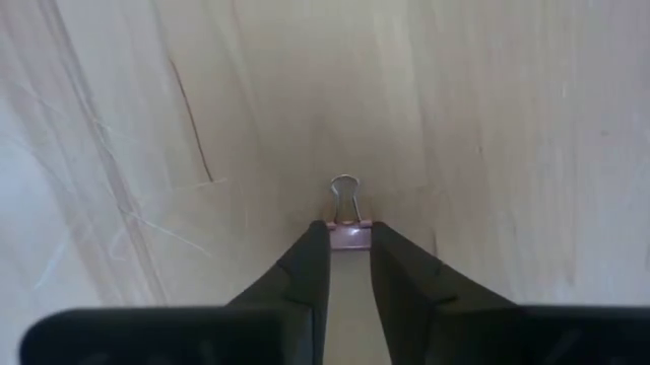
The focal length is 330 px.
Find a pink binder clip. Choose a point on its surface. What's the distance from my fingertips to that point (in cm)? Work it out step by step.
Where the fingertips would meet: at (357, 237), depth ≈ 10.9 cm
Pink binder clip: at (348, 227), depth ≈ 9.4 cm
Forward = object depth - fingertip depth = 9.4 - 10.9 = -1.5 cm
Right of the fingertips ≈ -0.4 cm
Down from the fingertips ≈ -0.5 cm
Distance = √(forward² + right² + down²) = √((-1.5)² + (-0.4)² + (-0.5)²) = 1.6 cm
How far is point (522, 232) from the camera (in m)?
0.098
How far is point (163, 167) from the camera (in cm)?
9.3
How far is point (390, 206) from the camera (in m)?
0.095
